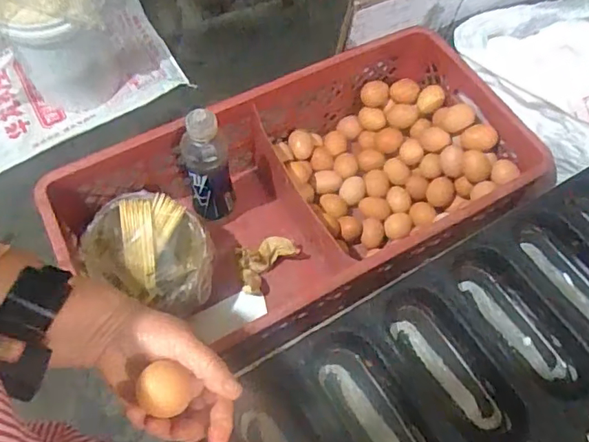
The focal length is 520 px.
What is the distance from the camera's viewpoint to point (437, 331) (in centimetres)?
56.9

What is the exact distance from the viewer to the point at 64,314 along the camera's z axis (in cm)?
38.9

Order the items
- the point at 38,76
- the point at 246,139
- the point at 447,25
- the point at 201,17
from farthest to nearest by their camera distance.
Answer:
the point at 201,17 > the point at 38,76 > the point at 447,25 > the point at 246,139

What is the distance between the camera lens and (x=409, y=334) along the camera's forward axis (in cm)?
57.8

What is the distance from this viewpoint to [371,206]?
0.849 m

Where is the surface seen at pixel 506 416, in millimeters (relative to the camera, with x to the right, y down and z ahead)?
(217, 200, 531)

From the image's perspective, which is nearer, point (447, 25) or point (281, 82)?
point (281, 82)

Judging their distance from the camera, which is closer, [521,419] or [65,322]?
[65,322]

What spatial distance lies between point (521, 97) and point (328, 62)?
0.963 ft

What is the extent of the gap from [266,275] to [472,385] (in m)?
0.369

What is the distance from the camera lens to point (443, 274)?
624 millimetres

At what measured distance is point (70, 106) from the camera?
5.343 ft

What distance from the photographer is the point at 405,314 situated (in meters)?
0.579

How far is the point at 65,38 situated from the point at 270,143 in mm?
883

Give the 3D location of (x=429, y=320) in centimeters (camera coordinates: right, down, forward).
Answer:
(14.9, 11.0, 57.1)

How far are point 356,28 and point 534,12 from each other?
0.365m

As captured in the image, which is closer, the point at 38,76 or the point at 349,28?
the point at 349,28

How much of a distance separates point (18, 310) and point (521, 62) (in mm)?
848

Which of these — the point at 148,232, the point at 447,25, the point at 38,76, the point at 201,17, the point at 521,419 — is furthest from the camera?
the point at 201,17

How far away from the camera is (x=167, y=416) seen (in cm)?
37.2

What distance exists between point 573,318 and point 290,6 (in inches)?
66.99

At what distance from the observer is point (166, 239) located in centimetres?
75.0

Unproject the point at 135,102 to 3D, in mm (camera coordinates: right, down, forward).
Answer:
(-502, -373, 1642)
